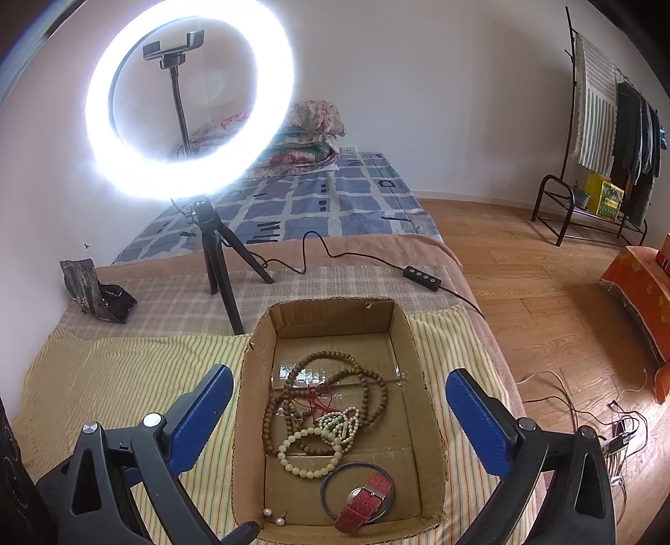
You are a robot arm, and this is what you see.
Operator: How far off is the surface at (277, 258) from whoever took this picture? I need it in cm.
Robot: 50.3
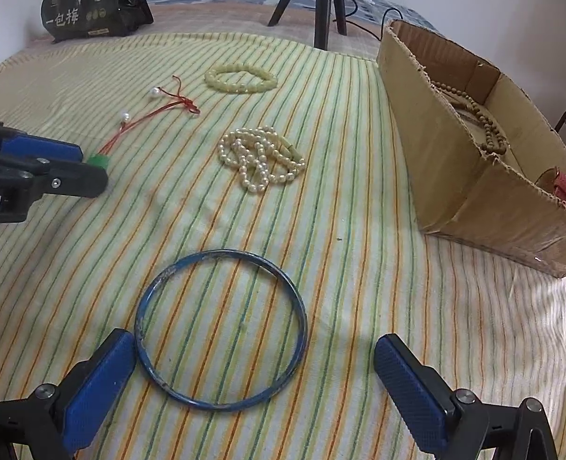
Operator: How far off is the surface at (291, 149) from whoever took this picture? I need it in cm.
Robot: 16.8
